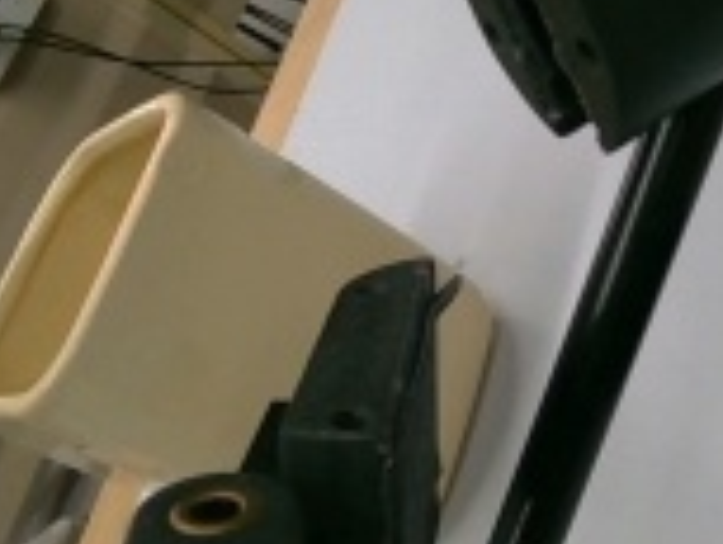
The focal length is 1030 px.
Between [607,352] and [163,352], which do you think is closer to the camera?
[607,352]

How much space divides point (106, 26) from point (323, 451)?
1.551m

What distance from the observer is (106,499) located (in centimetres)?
50.4

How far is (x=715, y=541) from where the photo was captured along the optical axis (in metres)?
0.199

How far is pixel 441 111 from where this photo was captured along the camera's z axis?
0.378 metres

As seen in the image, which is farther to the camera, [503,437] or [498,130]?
[498,130]

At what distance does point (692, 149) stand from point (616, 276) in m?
0.014

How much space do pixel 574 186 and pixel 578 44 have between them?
21.7 centimetres

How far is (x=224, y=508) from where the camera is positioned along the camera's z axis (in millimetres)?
74

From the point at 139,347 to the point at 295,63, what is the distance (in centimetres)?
38.1

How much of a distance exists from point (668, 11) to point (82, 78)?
1515 millimetres

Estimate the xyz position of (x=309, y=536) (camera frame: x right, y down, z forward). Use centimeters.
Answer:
(-0.3, 1.9, 7.5)

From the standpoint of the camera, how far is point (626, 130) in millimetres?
82

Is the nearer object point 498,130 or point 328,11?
point 498,130

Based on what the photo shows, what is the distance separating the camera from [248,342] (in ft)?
0.763

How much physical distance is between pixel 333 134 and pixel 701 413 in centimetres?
26.1

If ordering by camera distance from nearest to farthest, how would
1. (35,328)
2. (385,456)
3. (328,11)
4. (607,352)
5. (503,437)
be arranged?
(385,456)
(607,352)
(503,437)
(35,328)
(328,11)

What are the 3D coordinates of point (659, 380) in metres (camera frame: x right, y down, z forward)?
(0.069, 0.025, 0.231)

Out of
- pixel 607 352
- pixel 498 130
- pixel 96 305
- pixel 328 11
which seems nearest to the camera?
pixel 607 352

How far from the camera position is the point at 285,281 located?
0.240m

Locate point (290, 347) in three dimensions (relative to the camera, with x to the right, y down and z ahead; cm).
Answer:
(-1.5, 1.7, 23.9)

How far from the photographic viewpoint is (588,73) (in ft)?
0.267

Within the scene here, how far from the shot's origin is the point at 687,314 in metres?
0.234
